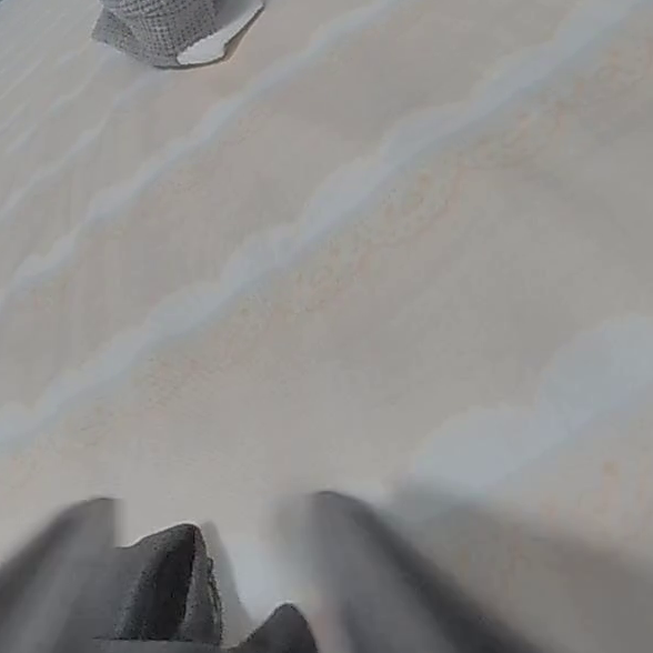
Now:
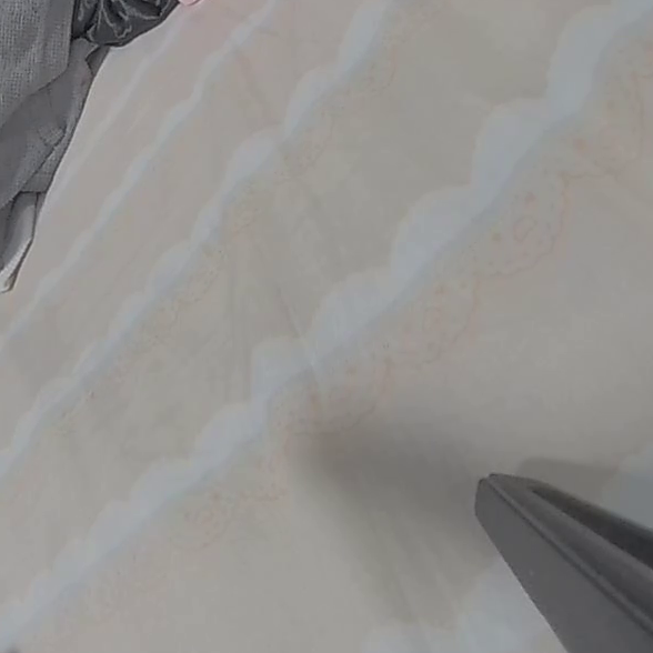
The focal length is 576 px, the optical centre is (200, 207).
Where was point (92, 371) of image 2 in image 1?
[542, 79]
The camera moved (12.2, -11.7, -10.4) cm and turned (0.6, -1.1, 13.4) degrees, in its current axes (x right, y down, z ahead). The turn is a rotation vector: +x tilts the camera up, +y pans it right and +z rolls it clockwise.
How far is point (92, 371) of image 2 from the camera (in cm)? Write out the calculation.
Match in image 1: (542, 79)
Lens distortion: too large to triangulate
Depth by eye ≈ 23.1 cm
